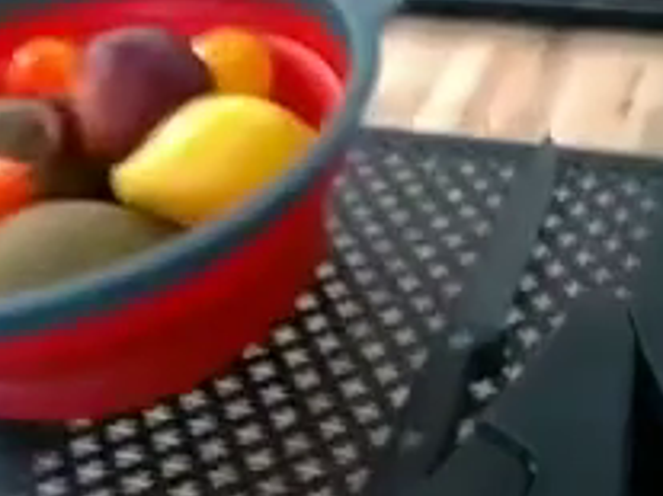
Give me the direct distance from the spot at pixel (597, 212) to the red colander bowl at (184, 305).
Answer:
Estimated: 0.16 m.
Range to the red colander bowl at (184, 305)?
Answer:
About 0.29 m from the camera.
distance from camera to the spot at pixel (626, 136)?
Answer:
Roughly 0.62 m.
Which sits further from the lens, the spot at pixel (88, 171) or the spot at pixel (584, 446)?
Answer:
That's the spot at pixel (88, 171).
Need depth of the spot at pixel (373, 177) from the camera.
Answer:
Maybe 0.41 m.
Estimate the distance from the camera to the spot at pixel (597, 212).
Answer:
About 0.37 m.
